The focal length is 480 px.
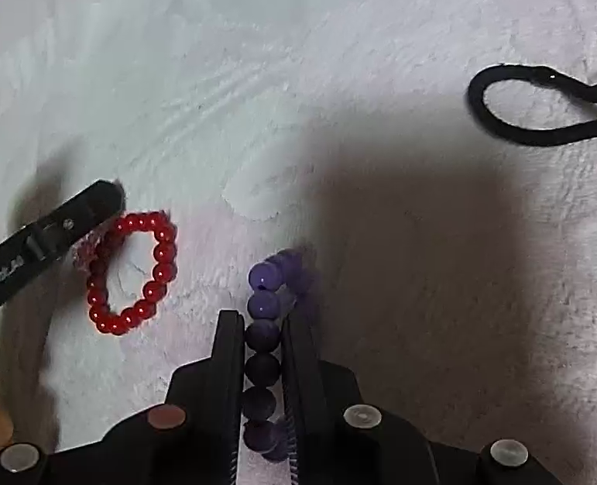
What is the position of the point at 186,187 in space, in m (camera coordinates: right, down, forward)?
(-0.052, -0.026, 0.218)

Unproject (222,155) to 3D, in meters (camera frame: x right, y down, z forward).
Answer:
(-0.034, -0.039, 0.212)

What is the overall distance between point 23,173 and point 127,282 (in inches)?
8.81

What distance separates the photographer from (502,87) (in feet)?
0.51

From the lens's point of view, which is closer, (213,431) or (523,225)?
(213,431)

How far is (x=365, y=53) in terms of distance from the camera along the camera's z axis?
0.19 metres

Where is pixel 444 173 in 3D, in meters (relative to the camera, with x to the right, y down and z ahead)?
(0.050, -0.023, 0.156)

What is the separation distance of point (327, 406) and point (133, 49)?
0.32 m

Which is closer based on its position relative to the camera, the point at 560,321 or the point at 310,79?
the point at 560,321

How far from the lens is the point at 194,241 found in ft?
0.67

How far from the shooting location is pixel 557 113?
0.14 meters

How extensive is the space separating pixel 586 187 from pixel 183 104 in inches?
7.94

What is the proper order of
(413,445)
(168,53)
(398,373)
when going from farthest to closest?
(168,53), (398,373), (413,445)

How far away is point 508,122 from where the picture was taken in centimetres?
14.9

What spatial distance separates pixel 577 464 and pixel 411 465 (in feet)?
0.23

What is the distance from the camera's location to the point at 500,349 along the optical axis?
0.13m

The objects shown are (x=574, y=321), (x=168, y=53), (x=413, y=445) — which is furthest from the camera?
(x=168, y=53)

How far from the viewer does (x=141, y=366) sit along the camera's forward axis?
198 millimetres

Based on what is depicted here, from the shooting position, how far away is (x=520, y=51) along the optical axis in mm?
153

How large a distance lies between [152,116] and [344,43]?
0.405 ft

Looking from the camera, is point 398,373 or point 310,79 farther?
point 310,79

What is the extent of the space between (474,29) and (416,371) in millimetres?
130

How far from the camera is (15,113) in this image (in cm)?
46.7
